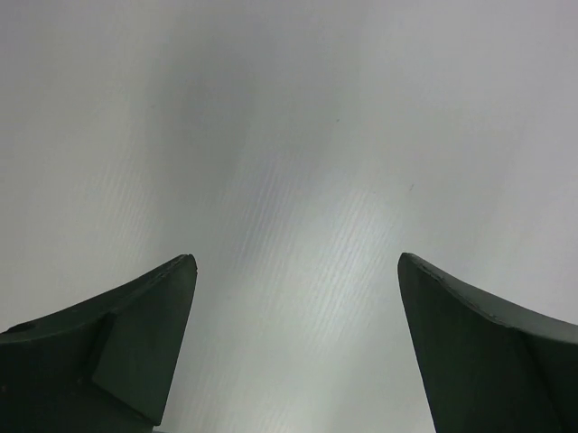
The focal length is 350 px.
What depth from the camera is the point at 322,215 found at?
287 mm

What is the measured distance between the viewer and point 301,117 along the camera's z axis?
0.268 m

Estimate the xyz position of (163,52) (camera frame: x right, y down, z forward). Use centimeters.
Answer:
(-9.1, -11.4, 24.3)

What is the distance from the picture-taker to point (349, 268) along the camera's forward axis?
301 mm

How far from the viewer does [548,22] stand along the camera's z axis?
0.281 metres

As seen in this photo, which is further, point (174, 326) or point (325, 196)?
point (325, 196)

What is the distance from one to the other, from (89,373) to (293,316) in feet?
0.775

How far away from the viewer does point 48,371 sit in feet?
0.206

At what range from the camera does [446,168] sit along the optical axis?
0.294 metres

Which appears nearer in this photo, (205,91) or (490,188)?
(205,91)

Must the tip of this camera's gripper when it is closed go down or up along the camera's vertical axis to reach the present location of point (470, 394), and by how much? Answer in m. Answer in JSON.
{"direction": "down", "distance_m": 0.025}

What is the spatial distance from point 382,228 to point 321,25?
165 mm

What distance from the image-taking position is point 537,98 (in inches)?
11.50

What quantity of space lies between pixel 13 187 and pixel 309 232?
21.7 centimetres

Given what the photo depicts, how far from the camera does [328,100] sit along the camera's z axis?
268 mm

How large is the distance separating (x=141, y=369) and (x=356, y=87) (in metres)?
0.240

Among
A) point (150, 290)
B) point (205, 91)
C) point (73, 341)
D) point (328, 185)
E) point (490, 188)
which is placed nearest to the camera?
point (73, 341)

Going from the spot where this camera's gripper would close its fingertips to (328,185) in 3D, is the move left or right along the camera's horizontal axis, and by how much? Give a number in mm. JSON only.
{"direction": "right", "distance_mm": 27}

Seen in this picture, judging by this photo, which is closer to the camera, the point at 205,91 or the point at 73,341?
the point at 73,341

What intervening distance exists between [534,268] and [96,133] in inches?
15.44

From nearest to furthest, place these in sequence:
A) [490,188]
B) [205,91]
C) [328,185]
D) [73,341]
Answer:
1. [73,341]
2. [205,91]
3. [328,185]
4. [490,188]

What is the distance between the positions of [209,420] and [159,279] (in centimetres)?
25.7

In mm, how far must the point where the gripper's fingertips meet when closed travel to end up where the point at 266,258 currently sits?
140

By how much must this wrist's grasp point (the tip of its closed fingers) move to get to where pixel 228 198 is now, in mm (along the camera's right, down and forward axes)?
(-51, -33, 122)

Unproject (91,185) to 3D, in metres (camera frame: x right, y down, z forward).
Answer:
(-0.146, -0.023, 0.253)

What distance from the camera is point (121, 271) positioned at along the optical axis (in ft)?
0.884

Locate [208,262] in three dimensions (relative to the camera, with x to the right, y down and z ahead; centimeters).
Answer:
(-6.8, 3.6, 28.0)
